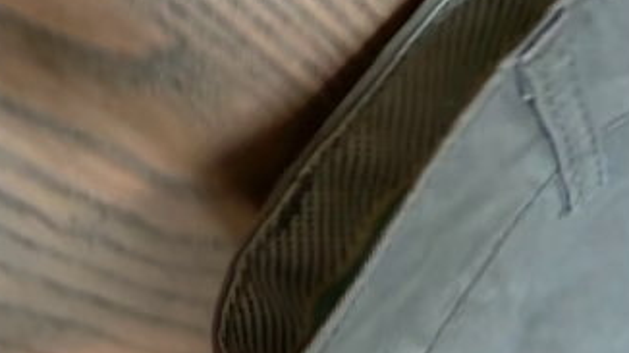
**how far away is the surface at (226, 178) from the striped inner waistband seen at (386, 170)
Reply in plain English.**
Close to 3.0 centimeters.

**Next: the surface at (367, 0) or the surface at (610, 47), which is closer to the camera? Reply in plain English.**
Looks like the surface at (367, 0).

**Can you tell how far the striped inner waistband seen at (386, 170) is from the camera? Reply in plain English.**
Roughly 12.0 centimeters.

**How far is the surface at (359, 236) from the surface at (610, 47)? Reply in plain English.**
It comes to 6.4 centimeters.

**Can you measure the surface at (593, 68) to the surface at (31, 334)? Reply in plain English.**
Roughly 12.6 centimeters.

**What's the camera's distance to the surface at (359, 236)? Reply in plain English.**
Approximately 12.0 centimeters.

